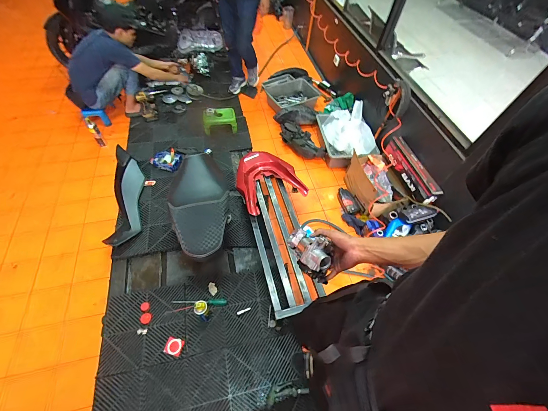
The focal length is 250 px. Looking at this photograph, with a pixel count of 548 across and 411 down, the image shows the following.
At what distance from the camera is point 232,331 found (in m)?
1.36

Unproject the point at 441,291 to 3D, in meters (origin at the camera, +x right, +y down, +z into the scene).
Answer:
(0.162, 0.083, 0.241)

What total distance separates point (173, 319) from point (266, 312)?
509mm

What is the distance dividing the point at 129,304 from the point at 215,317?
0.49m

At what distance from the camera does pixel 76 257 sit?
1488mm

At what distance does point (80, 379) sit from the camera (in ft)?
3.97

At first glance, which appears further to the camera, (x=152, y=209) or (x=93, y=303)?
(x=152, y=209)

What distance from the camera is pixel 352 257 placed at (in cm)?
59.6

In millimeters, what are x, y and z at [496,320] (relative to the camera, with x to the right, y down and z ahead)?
(156, 80, 174)

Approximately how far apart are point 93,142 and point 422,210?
2.55m

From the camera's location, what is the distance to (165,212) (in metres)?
1.71

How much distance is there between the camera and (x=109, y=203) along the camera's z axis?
5.990 feet

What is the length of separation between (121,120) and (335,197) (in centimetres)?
206.7

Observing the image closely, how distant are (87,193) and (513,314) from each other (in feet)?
7.67

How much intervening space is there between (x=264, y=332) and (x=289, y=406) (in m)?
0.34

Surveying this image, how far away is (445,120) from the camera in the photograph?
5.140 ft

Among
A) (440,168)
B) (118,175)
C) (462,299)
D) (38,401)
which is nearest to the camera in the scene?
(462,299)

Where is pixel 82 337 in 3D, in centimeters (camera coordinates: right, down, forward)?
(-101.0, 69.7, 131.5)

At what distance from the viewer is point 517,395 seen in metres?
0.15

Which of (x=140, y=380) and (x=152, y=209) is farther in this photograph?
(x=152, y=209)

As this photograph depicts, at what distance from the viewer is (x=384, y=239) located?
0.56 m

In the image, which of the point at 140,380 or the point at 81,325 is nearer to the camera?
the point at 140,380

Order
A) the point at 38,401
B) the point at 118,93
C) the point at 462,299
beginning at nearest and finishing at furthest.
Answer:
the point at 462,299
the point at 38,401
the point at 118,93
